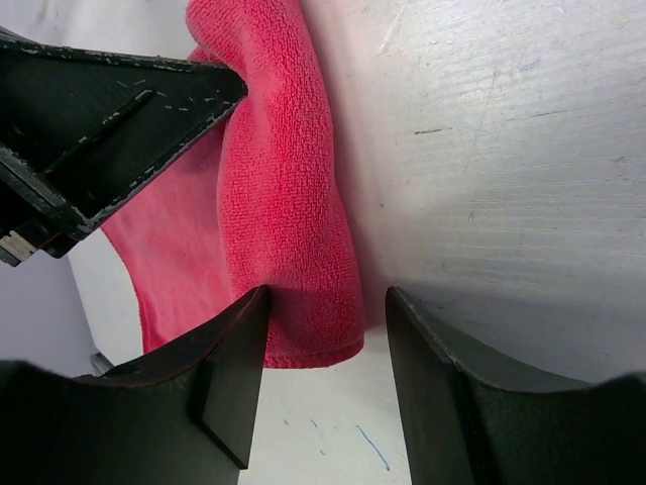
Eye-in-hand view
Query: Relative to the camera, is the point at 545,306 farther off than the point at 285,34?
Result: Nope
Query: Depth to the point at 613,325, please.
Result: Roughly 10 centimeters
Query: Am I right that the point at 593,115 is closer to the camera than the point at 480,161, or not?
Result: Yep
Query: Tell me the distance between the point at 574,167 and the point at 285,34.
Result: Roughly 10 centimeters
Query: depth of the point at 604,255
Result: Roughly 10 centimeters
